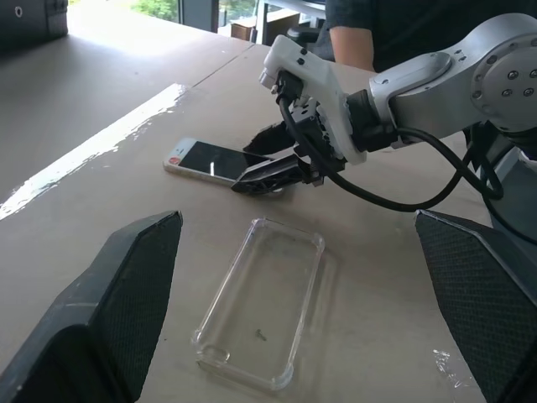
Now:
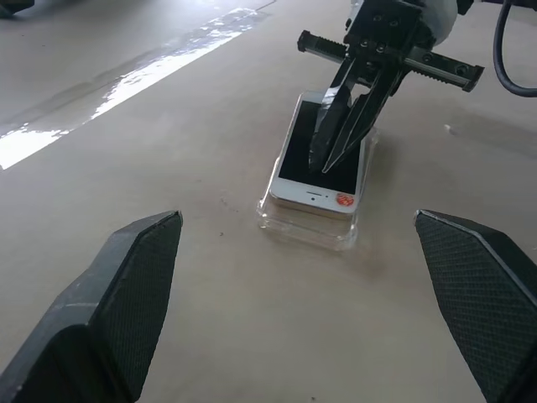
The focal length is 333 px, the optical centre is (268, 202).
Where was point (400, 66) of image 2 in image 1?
moved
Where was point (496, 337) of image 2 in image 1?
on the gripper
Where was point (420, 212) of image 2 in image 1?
on the gripper
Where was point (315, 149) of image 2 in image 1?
moved
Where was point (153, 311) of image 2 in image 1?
on the gripper
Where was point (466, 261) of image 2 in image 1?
on the gripper
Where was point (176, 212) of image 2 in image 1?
on the gripper
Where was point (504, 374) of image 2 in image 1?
on the gripper
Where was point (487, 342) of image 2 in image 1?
on the gripper
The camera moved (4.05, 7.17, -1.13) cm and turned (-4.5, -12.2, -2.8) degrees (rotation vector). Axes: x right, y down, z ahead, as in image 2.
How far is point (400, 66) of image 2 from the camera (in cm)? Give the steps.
Same point in image 1: it moved, so can't triangulate
Depth ≈ 20.7 cm
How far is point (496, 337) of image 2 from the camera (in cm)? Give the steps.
Same point in image 1: it moves with the camera, so can't triangulate
Depth ≈ 6.5 cm
